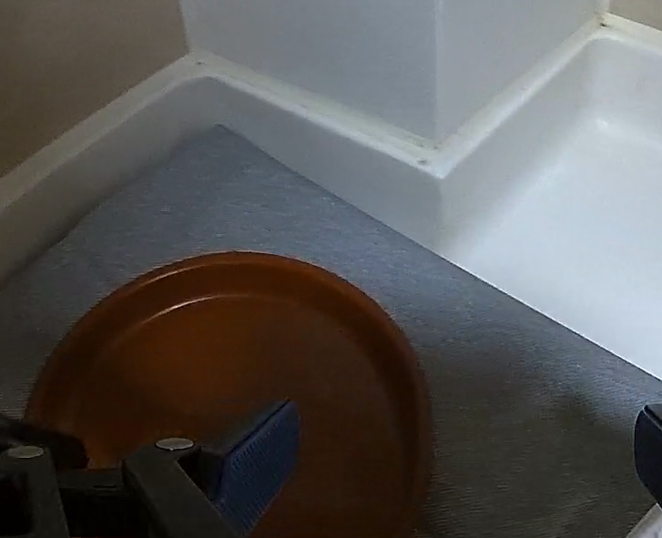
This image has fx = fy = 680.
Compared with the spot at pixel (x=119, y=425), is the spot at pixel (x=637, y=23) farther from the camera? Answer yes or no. yes
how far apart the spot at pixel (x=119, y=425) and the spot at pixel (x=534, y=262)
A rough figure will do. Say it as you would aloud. eighteen centimetres
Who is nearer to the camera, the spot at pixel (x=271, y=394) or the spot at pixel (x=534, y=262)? the spot at pixel (x=271, y=394)
